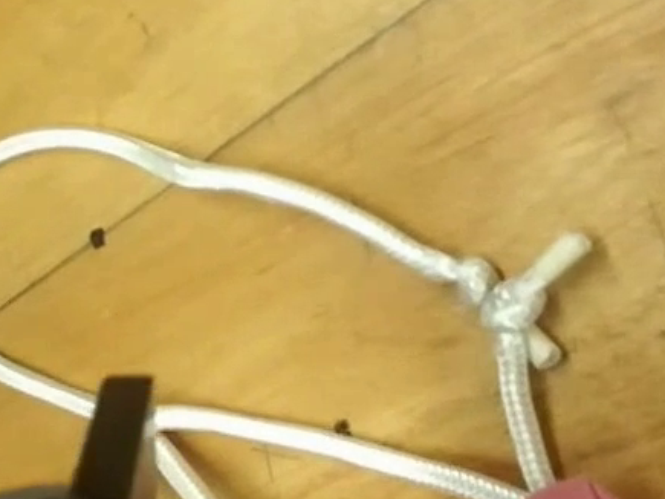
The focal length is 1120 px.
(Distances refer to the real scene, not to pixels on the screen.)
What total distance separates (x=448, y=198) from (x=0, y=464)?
16.2 cm

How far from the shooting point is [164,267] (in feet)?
0.96

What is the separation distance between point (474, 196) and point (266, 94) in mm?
59

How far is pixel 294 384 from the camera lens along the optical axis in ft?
0.92

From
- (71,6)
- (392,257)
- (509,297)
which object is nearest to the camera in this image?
(509,297)

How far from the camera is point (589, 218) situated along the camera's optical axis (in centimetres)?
24.2

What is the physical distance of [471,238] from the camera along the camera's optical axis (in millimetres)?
255

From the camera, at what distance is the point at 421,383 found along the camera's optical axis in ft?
0.87

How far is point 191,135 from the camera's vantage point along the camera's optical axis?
0.29m

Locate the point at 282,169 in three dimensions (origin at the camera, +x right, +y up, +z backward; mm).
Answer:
(-13, 20, -275)

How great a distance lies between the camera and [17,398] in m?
0.32

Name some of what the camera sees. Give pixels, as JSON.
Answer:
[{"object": "looped white cord", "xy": [321, 196]}]

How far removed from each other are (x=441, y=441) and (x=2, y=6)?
0.17m

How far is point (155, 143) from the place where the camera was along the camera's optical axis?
0.954ft

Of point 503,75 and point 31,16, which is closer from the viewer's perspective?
point 503,75

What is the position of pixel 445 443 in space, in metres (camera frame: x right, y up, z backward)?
(0.026, -0.045, -0.262)

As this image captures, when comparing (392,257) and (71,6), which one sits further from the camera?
(71,6)

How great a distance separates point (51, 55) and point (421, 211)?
116 mm
